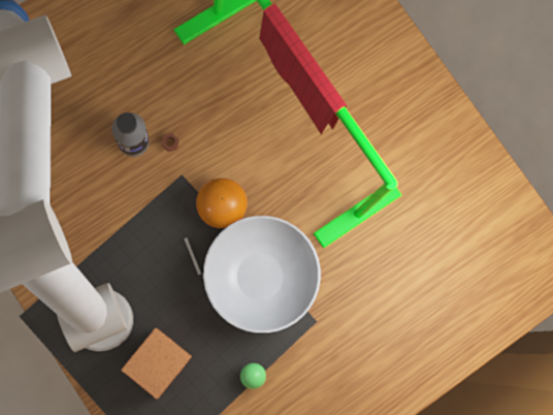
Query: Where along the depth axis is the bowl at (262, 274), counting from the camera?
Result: 1.34 m
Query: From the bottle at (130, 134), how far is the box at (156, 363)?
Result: 0.35 m
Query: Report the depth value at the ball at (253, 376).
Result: 1.27 m
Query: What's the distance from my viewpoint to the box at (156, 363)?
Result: 1.23 m
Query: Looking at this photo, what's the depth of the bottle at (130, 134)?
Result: 1.26 m
